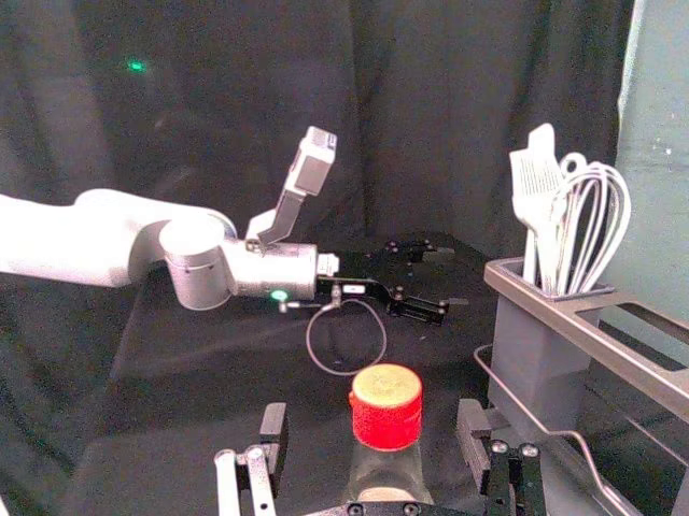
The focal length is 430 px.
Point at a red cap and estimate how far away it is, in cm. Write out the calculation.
Pixel: (385, 389)
Opposite edges: (385, 364), (385, 449)
Size in pixels = 449 - 364 = 85 px
Physical size ~ 3.4 cm
Depth = focal length * physical size / size in pixels = 430 * 3.4 / 85 = 17.2 cm
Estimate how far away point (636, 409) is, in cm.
40.2
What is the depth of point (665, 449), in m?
0.352
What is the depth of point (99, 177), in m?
0.754
